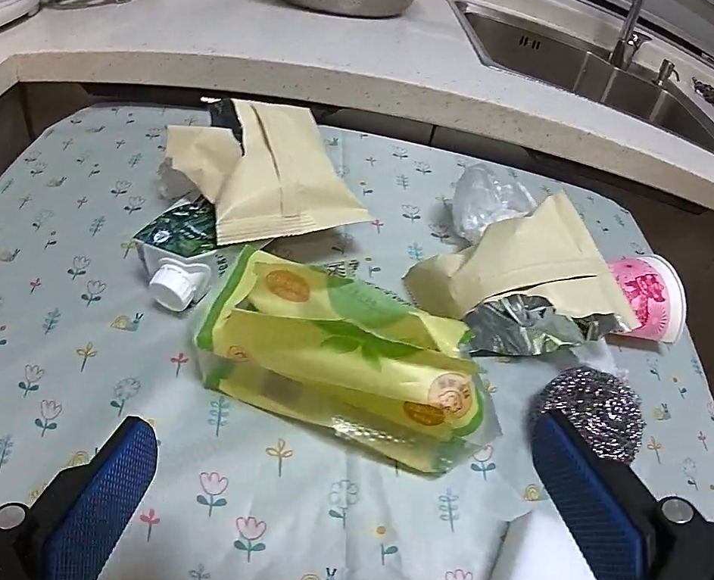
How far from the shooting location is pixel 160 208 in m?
0.35

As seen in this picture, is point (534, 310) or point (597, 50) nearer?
point (534, 310)

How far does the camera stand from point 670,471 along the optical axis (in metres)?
0.26

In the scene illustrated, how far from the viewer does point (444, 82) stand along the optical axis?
441 millimetres

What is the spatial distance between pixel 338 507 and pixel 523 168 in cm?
41.2

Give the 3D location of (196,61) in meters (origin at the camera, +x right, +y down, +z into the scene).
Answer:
(-0.161, -0.230, 0.410)

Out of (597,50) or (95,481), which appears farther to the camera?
(597,50)

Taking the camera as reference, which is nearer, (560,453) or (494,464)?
(560,453)

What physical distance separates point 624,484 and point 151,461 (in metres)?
0.11

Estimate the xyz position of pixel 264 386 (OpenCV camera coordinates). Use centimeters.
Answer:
(-4.9, 5.2, 24.3)

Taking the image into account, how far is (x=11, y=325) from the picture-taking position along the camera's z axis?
25.3 centimetres

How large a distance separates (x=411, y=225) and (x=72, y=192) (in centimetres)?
29.9

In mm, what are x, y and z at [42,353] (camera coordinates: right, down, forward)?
(-199, 41, 246)

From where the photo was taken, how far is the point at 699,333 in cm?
71.8

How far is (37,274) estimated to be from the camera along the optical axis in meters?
0.29

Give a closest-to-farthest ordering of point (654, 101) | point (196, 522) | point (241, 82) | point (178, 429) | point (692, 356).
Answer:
1. point (196, 522)
2. point (178, 429)
3. point (692, 356)
4. point (241, 82)
5. point (654, 101)

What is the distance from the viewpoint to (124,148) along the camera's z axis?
0.40 meters

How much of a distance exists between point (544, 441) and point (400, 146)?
1.340 ft

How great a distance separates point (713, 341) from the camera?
739 millimetres

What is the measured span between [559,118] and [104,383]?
486 millimetres

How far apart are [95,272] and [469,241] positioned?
0.963 ft

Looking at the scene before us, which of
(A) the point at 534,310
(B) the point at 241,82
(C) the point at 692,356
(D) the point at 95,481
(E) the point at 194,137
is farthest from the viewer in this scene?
(B) the point at 241,82

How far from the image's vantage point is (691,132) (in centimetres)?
73.0
